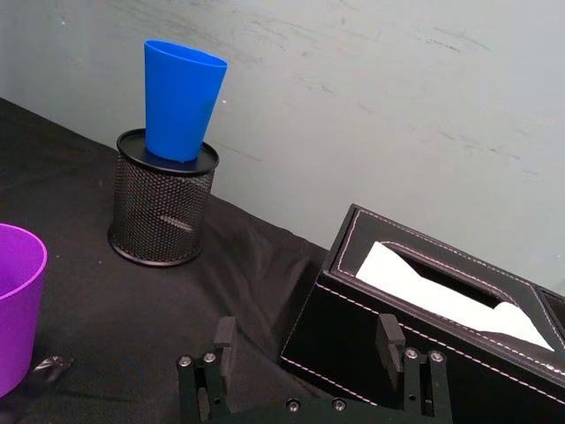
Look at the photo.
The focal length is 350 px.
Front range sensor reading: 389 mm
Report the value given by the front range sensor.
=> The front range sensor reads 389 mm.
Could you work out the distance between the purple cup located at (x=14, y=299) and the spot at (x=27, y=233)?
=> 4.8 cm.
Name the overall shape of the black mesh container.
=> Cylinder
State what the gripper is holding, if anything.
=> Nothing
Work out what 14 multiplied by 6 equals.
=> 14 multiplied by 6 equals 84.
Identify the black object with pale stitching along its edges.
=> It is a tissue box cover with white tissue showing in its opening.
